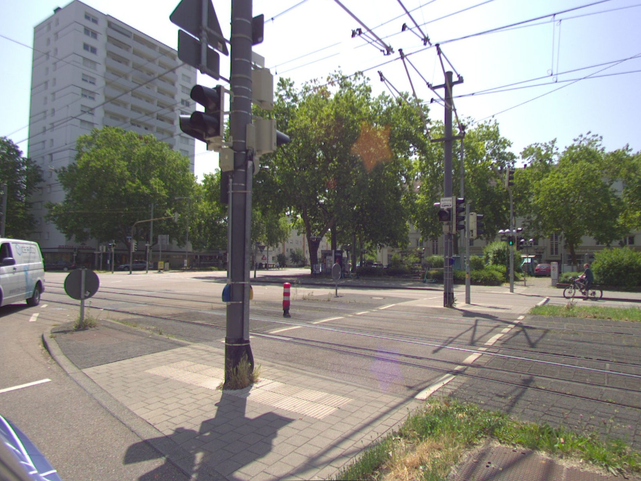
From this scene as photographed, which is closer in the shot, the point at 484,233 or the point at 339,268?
the point at 484,233

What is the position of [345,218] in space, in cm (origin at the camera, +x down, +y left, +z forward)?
(-170, -202, 3182)

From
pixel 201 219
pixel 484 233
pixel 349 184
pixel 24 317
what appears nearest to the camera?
pixel 24 317

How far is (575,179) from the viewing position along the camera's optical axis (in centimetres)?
4538

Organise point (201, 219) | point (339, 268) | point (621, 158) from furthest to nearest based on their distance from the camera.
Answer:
point (201, 219) → point (621, 158) → point (339, 268)

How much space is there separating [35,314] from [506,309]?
44.5 ft

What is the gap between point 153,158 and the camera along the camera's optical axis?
60.9 meters

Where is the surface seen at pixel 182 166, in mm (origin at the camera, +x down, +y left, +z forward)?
(-11671, 22580, 66115)

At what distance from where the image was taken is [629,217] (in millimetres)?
52031

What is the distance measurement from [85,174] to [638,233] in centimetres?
8463

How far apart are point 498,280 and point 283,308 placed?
1948cm

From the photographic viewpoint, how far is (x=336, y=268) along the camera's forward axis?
16186 mm

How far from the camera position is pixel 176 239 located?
59503 mm

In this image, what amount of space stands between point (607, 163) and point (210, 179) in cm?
4600

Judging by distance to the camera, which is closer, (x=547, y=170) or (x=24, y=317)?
(x=24, y=317)

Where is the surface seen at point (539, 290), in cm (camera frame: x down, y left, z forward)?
(290, -1323, 2378)

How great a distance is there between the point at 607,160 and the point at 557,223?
390 inches

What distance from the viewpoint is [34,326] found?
29.4 feet

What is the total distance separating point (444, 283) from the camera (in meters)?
28.4

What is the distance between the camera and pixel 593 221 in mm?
44036

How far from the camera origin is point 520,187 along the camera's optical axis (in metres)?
53.3

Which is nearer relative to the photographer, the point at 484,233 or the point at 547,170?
the point at 484,233

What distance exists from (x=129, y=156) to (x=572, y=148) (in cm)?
6191
